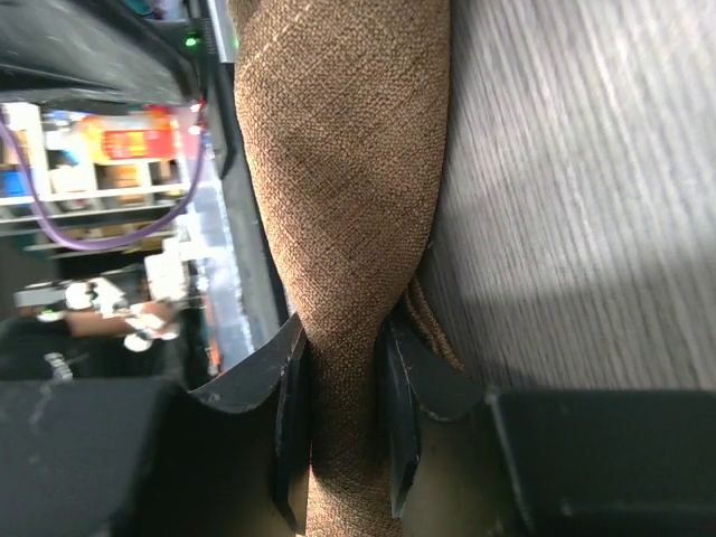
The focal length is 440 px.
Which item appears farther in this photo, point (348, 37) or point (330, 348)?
point (330, 348)

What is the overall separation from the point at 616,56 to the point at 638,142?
0.01m

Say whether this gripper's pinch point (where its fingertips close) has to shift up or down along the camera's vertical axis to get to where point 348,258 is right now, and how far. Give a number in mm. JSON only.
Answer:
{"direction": "up", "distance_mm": 20}

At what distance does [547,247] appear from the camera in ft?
0.28

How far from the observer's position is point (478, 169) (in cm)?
10.1

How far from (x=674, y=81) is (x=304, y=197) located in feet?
0.24

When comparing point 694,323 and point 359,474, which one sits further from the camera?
point 359,474

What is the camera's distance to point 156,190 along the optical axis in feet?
11.52

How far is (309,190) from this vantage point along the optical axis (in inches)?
4.15

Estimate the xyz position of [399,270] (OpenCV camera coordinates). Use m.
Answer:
(0.011, 0.001, 0.116)

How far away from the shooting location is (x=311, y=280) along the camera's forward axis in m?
0.11

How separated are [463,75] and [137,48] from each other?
7.1 centimetres

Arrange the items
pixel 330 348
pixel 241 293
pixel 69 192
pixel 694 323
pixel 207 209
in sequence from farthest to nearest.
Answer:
1. pixel 69 192
2. pixel 207 209
3. pixel 241 293
4. pixel 330 348
5. pixel 694 323

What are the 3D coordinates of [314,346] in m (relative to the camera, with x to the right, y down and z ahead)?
(-0.012, 0.020, 0.113)

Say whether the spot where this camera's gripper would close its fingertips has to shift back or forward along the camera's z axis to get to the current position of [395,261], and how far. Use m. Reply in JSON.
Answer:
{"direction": "back", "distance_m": 0.035}

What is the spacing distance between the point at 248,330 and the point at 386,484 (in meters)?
0.31

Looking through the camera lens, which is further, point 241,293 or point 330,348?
point 241,293

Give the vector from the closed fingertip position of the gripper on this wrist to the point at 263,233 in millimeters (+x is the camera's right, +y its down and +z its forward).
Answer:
(-68, -44, 174)

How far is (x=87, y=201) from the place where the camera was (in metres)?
3.35

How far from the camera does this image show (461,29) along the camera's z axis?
0.10 meters

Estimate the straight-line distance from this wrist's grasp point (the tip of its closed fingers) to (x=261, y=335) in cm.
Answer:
23.7

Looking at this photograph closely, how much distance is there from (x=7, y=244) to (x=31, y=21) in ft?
12.99

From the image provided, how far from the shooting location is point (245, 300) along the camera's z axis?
0.41 meters

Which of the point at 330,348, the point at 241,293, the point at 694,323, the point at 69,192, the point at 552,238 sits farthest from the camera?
the point at 69,192

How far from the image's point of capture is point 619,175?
2.78 inches

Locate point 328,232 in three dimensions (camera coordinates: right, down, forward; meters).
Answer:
(-0.008, -0.009, 0.108)
